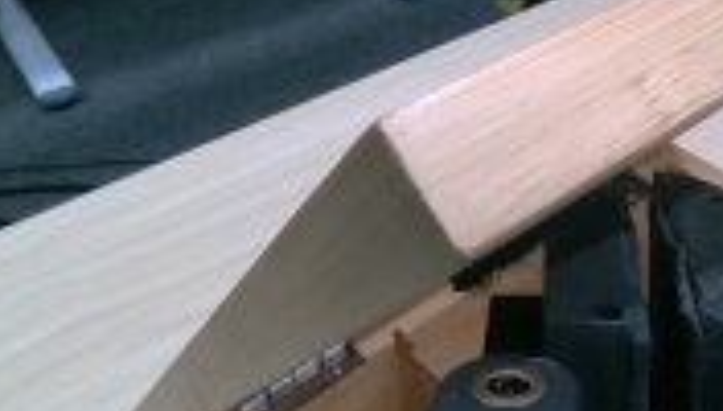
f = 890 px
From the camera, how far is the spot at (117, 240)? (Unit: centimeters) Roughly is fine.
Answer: 46 centimeters
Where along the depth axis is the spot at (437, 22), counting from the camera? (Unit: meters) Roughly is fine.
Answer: 1.91 meters
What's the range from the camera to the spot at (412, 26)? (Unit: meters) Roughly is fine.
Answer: 1.90 meters
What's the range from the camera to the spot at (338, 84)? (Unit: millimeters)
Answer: 1749 millimeters
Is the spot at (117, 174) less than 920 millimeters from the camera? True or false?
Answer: False
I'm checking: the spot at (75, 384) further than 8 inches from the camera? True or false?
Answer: True
